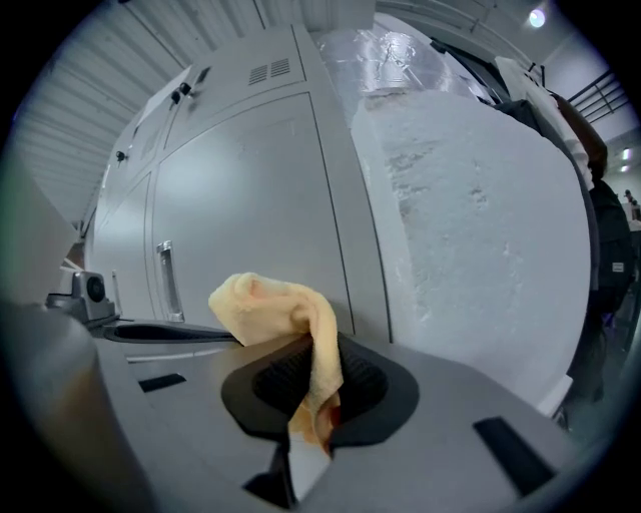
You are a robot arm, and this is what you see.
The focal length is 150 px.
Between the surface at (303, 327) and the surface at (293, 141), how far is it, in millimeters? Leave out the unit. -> 167
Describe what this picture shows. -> A wide-angle view shows a gripper holding a pale yellow cloth in front of a grey metal cabinet, with a large white block-like object beside it.
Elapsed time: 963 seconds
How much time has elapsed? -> 963 seconds
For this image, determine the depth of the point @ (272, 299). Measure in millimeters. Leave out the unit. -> 96
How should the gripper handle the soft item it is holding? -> Keep a gentle but steady grip on the fabric so that it doesn't slip out or snag.
